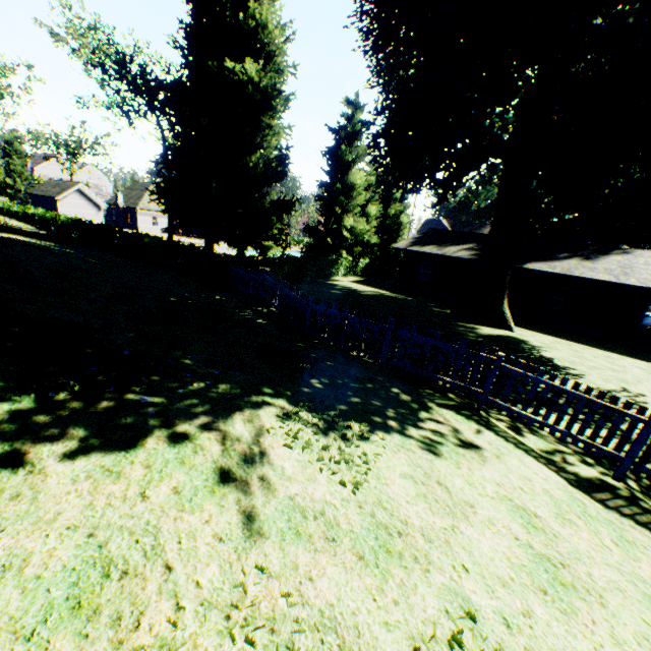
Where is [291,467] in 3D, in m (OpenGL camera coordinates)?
(-0.40, -1.67, -3.83)

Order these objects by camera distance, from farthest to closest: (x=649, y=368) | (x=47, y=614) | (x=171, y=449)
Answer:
(x=649, y=368) > (x=171, y=449) > (x=47, y=614)

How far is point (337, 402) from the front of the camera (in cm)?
579

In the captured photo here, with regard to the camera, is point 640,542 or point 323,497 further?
point 640,542

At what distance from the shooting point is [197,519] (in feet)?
9.34

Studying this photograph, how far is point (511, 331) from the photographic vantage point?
19.0 metres

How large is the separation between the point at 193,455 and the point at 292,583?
5.33 ft

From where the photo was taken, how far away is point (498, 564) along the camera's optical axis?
340cm

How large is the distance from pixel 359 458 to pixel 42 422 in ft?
12.1

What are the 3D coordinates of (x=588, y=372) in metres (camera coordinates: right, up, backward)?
(10.99, -1.98, -13.60)

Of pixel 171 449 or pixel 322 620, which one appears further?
pixel 171 449

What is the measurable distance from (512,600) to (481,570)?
30 cm

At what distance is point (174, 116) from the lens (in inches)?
1102

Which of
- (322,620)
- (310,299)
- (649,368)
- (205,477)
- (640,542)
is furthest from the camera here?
(649,368)

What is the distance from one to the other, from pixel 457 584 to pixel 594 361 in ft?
55.5

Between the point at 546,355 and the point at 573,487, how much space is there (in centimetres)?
1167

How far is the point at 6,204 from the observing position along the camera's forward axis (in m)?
43.7

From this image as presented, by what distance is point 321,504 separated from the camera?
344 cm

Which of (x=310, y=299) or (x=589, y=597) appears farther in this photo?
(x=310, y=299)

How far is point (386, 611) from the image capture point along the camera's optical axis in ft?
8.48

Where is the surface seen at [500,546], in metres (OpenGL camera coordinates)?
(1.98, -2.49, -3.66)

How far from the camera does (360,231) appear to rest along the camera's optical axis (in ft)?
105

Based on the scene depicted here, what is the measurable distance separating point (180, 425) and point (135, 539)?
4.96 ft
